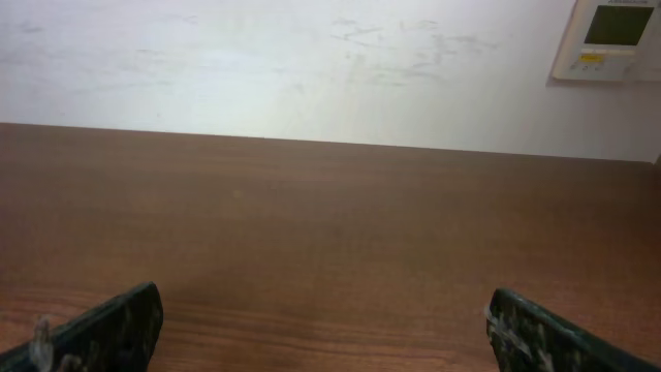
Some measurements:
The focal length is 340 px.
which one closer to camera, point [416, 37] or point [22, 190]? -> Point [22, 190].
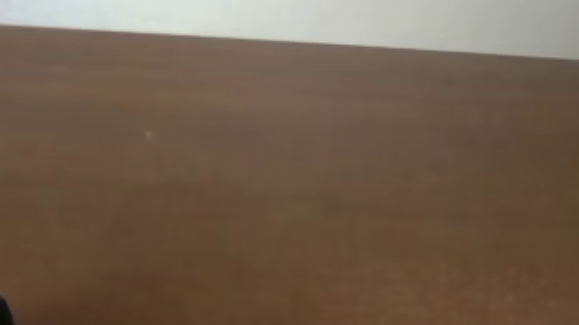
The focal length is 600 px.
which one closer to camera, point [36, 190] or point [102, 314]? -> Point [102, 314].
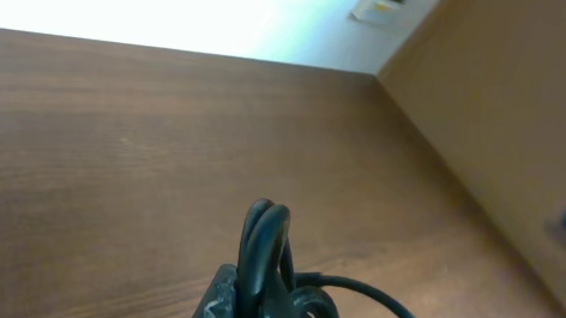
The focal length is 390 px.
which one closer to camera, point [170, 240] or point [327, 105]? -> Point [170, 240].
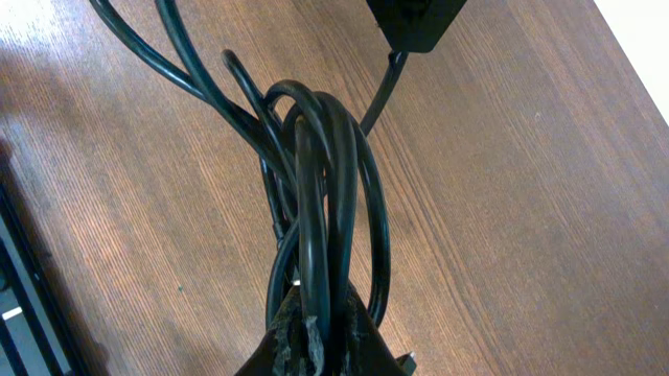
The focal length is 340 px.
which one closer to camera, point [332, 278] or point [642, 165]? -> Point [332, 278].
